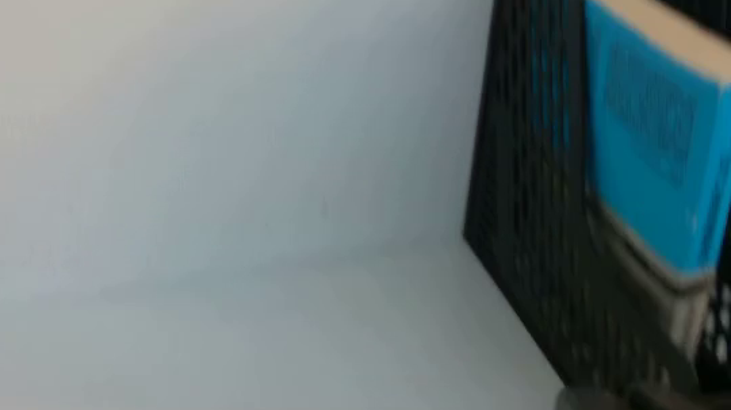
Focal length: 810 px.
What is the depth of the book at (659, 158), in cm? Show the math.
Physical span ≈ 14.6 cm
Edges: (656, 0), (662, 277)
Span in the image = sqrt((662 - 656)^2 + (277 - 0)^2) = 277 px
Depth = focal length * physical span / span in the image = 810 * 14.6 / 277 = 42.7 cm
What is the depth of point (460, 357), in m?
0.564
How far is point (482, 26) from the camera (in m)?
0.561
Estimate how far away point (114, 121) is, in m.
0.531
